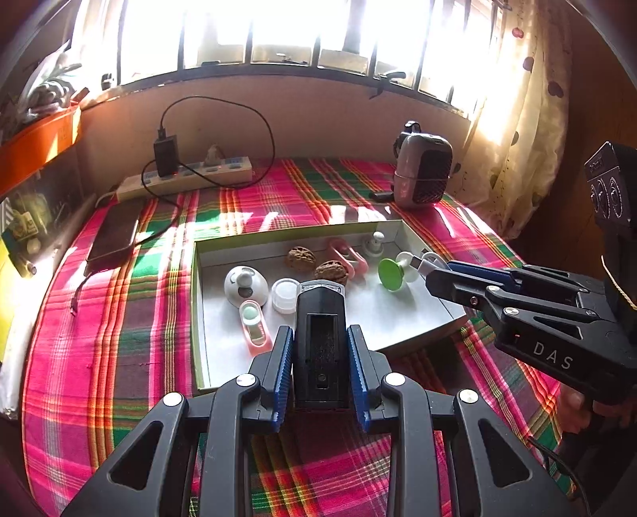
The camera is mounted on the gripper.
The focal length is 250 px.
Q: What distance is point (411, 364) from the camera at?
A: About 188 mm.
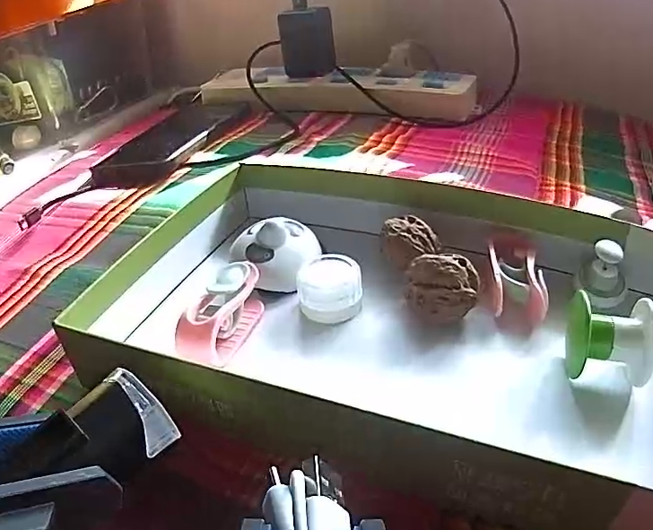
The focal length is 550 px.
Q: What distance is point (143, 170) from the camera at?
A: About 385 mm.
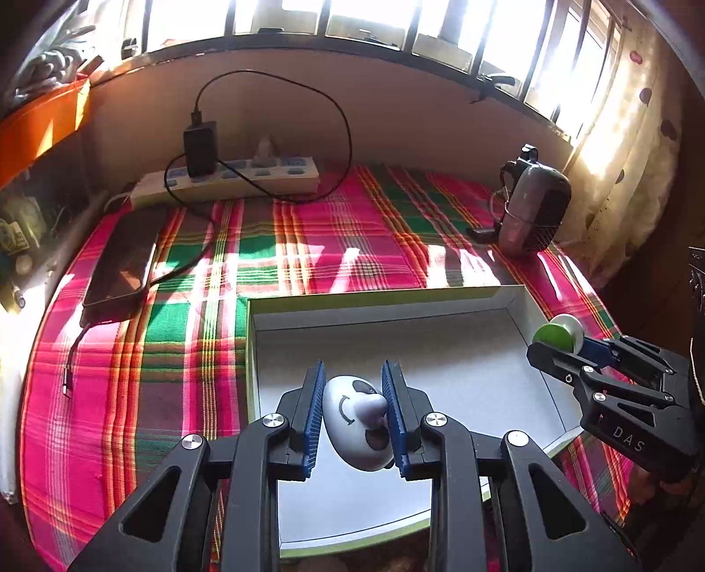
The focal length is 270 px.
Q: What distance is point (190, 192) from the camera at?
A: About 269 mm.
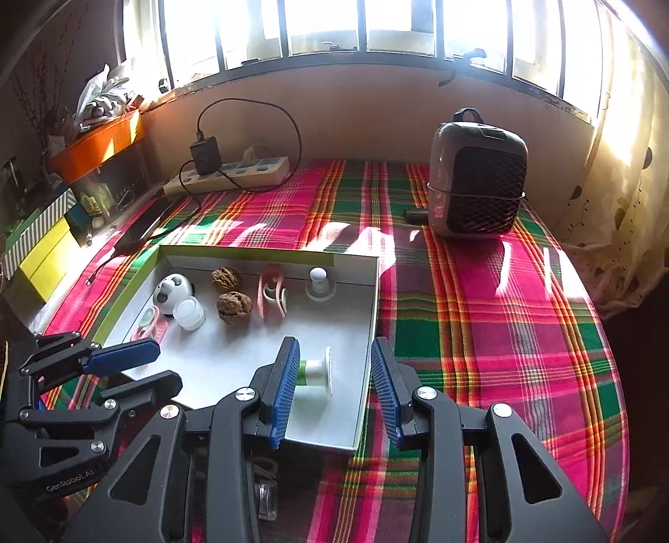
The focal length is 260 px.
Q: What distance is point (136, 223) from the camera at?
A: About 344 mm.
